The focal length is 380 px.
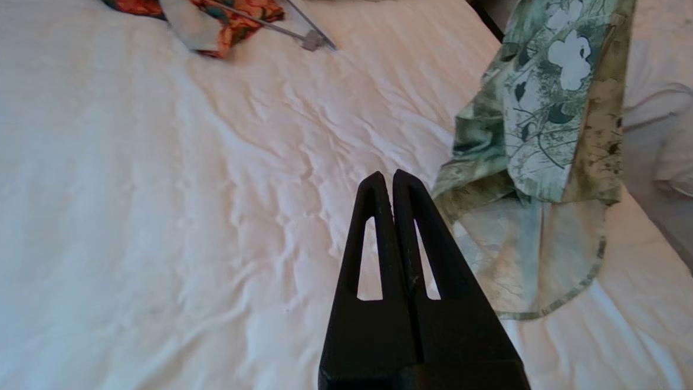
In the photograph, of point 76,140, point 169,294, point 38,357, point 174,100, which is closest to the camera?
point 38,357

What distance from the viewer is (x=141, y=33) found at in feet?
2.39

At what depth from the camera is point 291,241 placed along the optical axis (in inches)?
18.88

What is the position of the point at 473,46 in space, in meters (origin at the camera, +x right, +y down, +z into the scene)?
(0.328, -0.381, 0.970)

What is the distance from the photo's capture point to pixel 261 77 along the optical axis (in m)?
0.73

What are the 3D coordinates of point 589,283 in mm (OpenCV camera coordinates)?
(342, 124, 519)

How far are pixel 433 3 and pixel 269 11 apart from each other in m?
0.51

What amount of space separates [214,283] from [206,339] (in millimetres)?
63

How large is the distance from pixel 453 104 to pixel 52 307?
28.37 inches

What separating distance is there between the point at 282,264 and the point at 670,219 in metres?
1.15

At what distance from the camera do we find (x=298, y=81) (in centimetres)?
74.1

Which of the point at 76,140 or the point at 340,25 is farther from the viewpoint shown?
the point at 340,25

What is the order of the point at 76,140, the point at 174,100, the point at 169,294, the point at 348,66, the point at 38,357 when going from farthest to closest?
the point at 348,66 > the point at 174,100 > the point at 76,140 > the point at 169,294 > the point at 38,357

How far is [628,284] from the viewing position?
1.773 ft

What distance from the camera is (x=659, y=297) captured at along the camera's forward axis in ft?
1.77

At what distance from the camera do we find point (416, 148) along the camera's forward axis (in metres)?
0.67

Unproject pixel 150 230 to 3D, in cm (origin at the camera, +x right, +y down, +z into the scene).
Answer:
(-22.6, 4.1, 44.1)

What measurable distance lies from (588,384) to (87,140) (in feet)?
2.34

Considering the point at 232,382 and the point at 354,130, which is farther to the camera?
the point at 354,130

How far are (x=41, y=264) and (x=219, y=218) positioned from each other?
0.18m

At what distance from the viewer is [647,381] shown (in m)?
0.46

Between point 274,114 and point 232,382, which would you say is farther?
point 274,114

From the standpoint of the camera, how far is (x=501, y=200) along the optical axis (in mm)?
577
